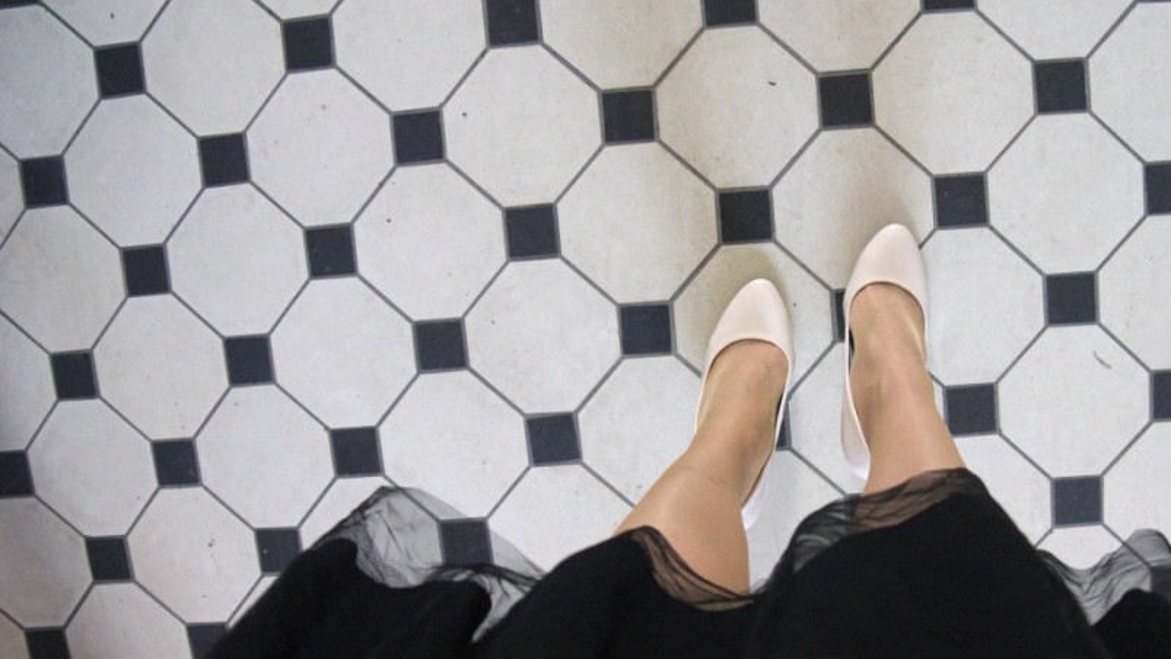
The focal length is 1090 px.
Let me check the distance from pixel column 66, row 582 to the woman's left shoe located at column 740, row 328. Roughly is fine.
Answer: ~76 cm
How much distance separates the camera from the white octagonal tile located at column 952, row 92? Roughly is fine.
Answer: 107 cm from the camera.
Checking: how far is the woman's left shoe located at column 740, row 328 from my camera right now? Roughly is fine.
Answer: 105 cm, roughly.
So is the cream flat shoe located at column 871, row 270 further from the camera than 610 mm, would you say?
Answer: Yep
